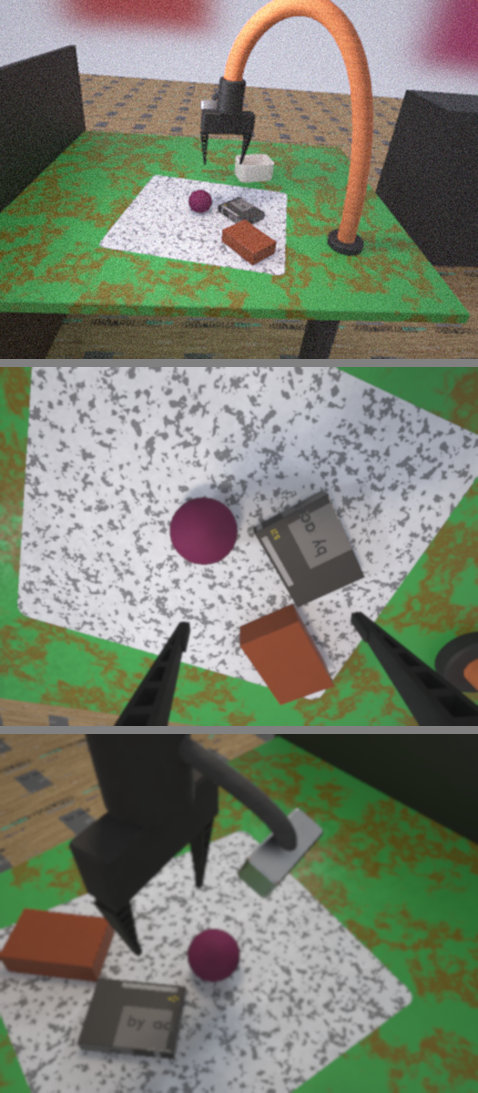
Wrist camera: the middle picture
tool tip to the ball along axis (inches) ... 3.5
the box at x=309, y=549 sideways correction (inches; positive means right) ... 2.4
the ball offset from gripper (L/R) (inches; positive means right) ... -1.8
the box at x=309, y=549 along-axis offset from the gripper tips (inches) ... 5.0
